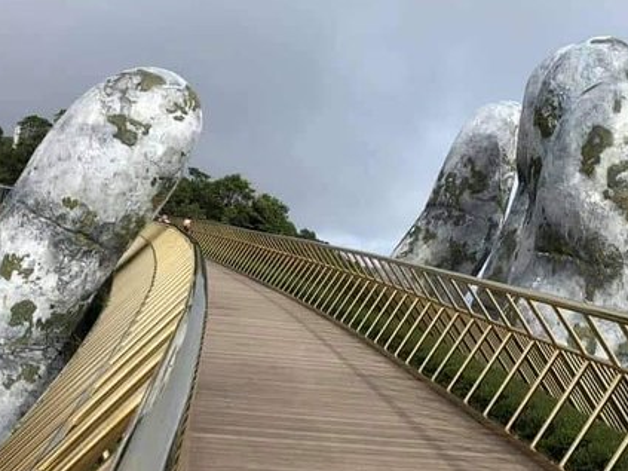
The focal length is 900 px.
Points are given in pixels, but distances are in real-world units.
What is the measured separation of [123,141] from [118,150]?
0.16 m

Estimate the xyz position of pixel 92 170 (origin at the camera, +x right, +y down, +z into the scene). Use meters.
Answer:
(-3.09, -0.92, 12.85)

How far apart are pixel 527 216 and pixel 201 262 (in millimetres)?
9680

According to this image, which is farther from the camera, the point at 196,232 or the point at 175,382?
the point at 196,232

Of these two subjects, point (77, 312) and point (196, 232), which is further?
point (196, 232)

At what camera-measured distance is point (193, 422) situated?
20.0ft

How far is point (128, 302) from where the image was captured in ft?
35.7

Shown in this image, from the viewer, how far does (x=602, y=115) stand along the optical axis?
13.0 m

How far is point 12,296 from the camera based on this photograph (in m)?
12.5

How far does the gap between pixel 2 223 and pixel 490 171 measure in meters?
12.3

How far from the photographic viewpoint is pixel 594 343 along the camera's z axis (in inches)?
455

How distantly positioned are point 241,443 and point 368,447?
90 centimetres

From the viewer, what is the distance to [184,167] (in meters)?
13.8

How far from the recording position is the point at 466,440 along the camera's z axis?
22.3 ft

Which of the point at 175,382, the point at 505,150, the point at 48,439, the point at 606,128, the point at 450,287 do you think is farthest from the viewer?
the point at 505,150

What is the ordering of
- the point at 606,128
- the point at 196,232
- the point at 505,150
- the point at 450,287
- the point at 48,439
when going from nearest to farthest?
the point at 48,439 < the point at 450,287 < the point at 606,128 < the point at 505,150 < the point at 196,232

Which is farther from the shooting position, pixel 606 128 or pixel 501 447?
pixel 606 128

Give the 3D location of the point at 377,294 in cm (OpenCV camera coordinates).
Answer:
(97, 90, 1374)

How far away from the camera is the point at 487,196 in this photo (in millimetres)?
21586

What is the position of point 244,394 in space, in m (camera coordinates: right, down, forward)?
(-0.56, 1.27, 7.29)

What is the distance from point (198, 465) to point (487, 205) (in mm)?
17357

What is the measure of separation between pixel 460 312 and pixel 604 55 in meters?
8.49

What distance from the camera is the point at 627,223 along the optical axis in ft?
40.6
